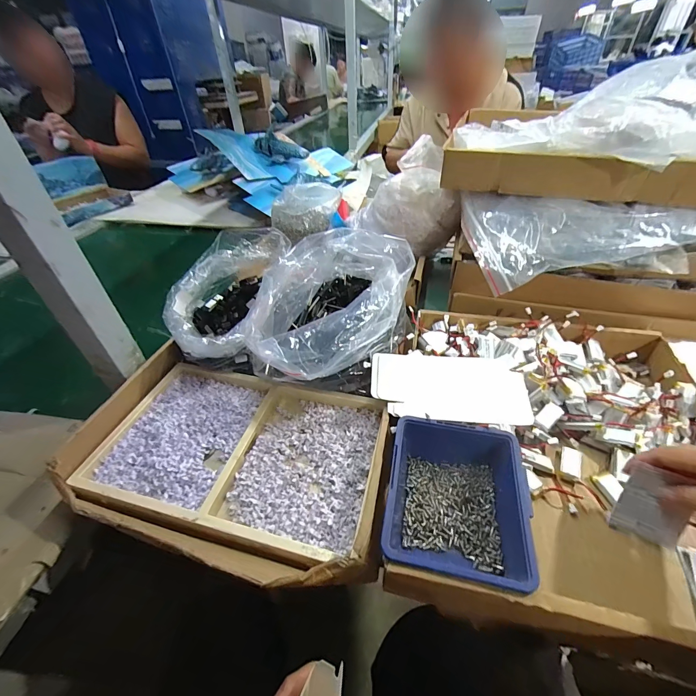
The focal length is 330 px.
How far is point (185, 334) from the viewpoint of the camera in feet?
1.375

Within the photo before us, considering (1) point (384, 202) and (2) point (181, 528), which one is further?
(1) point (384, 202)

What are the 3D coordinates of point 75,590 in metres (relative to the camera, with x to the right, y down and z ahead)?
(-0.356, 0.316, 0.429)

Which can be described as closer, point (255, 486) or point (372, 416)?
point (255, 486)

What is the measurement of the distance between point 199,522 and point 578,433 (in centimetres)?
44.1

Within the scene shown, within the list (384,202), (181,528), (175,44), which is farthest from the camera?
(175,44)

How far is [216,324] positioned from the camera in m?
0.536

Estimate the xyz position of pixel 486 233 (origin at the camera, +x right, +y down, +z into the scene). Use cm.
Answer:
(20.5, -17.0, 48.6)

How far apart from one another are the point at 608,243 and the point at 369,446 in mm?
415

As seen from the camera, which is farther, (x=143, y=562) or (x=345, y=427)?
(x=143, y=562)

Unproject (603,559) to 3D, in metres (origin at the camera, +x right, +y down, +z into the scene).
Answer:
(0.242, 0.201, 0.311)

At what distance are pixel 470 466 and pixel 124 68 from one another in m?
2.701

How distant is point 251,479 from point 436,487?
0.672ft

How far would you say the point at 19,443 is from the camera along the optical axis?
0.480 m

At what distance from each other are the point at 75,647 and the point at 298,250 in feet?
2.004

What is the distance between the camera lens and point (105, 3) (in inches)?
66.86

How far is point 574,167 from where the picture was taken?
468 millimetres

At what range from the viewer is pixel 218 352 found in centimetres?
42.4

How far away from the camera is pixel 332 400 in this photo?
0.446 meters

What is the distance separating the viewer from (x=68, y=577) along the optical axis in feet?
1.368

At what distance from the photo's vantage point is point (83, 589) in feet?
1.438

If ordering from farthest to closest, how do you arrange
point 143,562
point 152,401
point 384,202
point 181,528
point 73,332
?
point 384,202
point 143,562
point 152,401
point 73,332
point 181,528

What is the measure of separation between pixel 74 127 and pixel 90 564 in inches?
61.10
